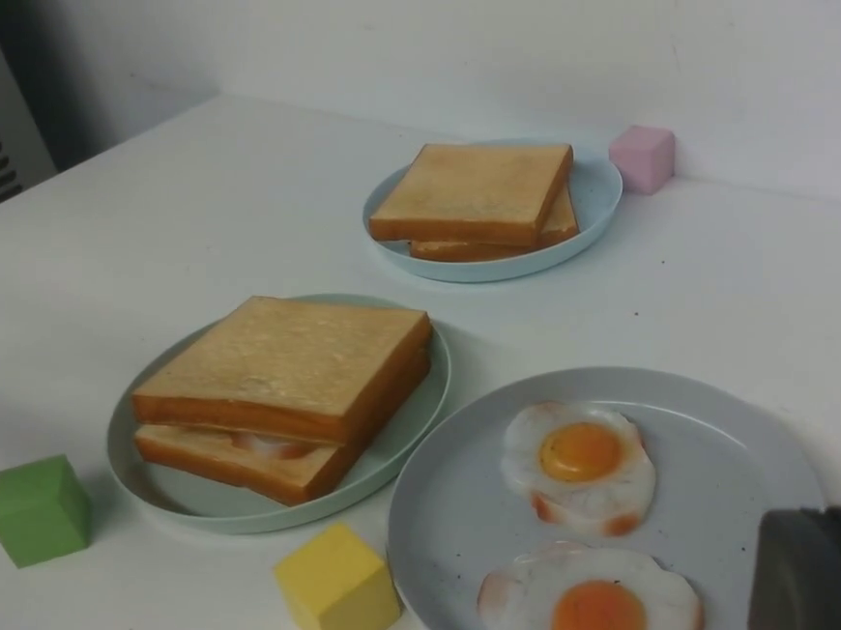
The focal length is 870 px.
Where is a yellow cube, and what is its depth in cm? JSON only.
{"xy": [334, 581], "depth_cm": 35.6}
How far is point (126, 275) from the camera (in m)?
0.66
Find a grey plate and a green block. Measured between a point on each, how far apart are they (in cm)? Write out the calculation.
Grey plate: pixel (726, 455), depth: about 42.3 cm
Green block: pixel (39, 515), depth: about 42.1 cm
Offset across the image: about 33.0 cm
Depth offset = 42.3 - 42.1 = 0.2 cm
Distance = sqrt(offset across the image^2 + depth offset^2) = sqrt(33.0^2 + 0.2^2) = 33.0 cm
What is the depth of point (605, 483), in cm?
41.1
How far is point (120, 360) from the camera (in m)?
0.57
